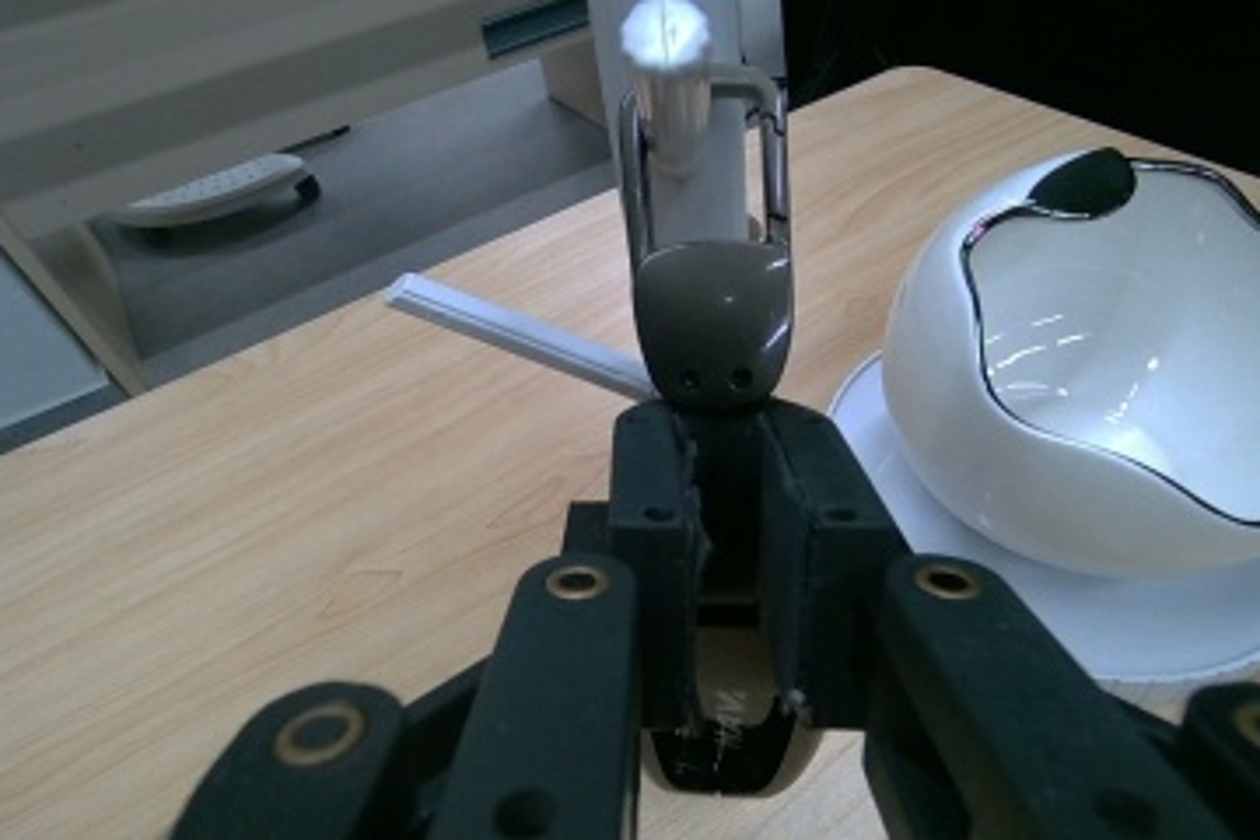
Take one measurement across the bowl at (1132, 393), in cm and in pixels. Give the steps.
Actual span ≈ 12.0 cm
Edge pixels: (1132, 159), (1132, 575)
Span in pixels = 575 − 159 = 416 px
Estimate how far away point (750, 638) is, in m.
0.11
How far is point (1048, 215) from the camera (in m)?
0.22
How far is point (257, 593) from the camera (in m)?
0.29
